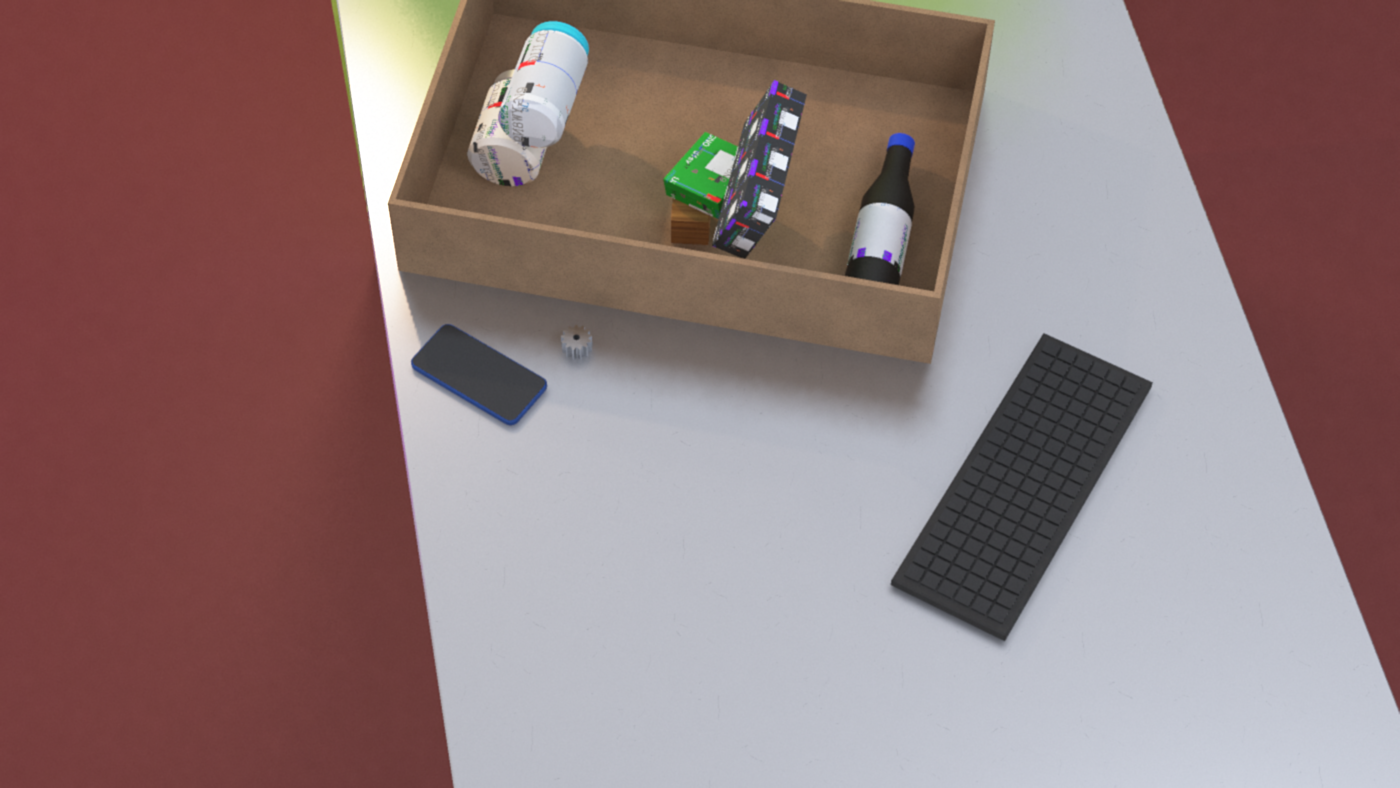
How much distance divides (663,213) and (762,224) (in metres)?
0.218

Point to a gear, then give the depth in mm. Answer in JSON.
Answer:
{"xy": [576, 342], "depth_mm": 2692}

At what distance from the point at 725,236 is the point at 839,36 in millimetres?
365

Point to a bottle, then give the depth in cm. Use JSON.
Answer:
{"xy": [885, 218], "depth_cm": 273.3}

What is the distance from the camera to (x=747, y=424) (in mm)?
2656

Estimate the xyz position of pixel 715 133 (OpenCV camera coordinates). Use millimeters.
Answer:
(18, -301, 2878)

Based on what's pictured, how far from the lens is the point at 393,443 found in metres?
3.602

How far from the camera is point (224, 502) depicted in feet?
11.630

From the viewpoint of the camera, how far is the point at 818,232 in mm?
2797

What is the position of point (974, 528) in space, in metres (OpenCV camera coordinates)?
(0.283, 0.139, 2.568)

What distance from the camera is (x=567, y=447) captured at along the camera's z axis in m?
2.639

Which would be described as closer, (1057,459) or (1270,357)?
(1057,459)

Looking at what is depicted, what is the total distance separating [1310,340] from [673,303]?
54.01 inches

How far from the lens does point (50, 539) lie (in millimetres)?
3509

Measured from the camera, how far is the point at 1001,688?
8.137ft

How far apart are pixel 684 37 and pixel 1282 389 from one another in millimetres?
1204

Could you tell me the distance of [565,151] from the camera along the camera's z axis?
2.862 m

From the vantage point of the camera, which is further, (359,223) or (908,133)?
(359,223)

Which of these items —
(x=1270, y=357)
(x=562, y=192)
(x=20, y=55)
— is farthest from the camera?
(x=20, y=55)
